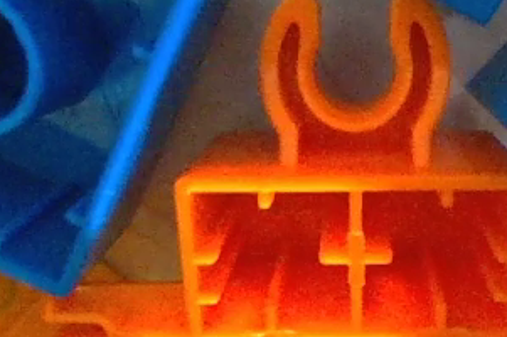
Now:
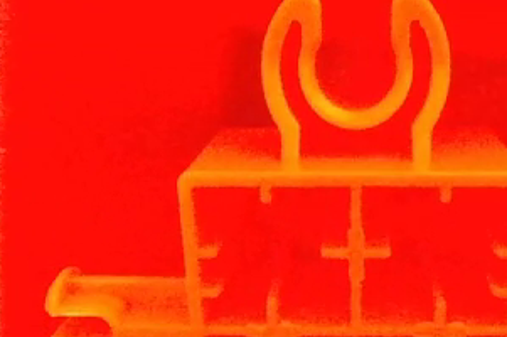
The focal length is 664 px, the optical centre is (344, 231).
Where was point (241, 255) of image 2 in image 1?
moved
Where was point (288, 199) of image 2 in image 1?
moved
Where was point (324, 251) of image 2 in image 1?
moved
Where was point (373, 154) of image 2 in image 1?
moved
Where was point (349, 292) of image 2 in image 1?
moved
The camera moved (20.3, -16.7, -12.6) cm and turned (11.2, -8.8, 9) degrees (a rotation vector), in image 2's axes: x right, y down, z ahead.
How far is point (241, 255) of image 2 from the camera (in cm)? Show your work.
In image 1: it moved, so can't triangulate
Estimated depth ≈ 7.0 cm
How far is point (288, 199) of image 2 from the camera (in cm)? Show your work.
In image 1: it moved, so can't triangulate
Estimated depth ≈ 7.0 cm
